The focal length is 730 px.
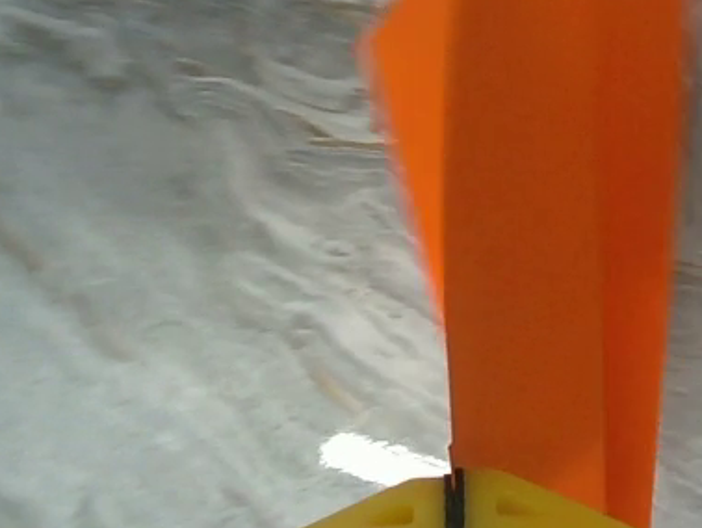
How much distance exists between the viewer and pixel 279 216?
0.241 meters

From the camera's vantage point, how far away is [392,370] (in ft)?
0.741

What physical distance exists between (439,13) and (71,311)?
0.180 metres

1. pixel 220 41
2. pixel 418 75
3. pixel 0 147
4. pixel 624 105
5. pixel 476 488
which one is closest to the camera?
pixel 476 488

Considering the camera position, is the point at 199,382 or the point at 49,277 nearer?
the point at 199,382

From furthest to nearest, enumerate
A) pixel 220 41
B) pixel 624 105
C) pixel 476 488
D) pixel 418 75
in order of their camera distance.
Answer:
pixel 220 41 > pixel 418 75 > pixel 624 105 > pixel 476 488

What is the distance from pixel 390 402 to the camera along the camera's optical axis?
22.7 cm

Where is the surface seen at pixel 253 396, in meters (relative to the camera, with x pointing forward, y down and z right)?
(0.253, 0.045, -0.032)

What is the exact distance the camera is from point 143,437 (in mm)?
279

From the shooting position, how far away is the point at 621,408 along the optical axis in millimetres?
189

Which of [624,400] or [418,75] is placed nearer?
[624,400]

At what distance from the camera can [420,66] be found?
8.32 inches

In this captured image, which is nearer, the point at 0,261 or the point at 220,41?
the point at 220,41

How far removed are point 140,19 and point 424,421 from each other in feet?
0.557

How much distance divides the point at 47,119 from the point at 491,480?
10.02 inches

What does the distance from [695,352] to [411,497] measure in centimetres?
12.8

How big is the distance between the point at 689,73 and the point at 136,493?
23.8 centimetres

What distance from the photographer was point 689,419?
183 millimetres

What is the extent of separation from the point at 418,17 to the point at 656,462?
142 mm

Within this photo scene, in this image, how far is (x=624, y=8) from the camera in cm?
17.9

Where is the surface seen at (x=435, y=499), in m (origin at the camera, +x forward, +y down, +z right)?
(0.083, 0.027, 0.010)

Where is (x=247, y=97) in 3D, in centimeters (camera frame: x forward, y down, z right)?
(24.3, -5.5, -3.3)

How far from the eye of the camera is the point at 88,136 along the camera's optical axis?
280 millimetres
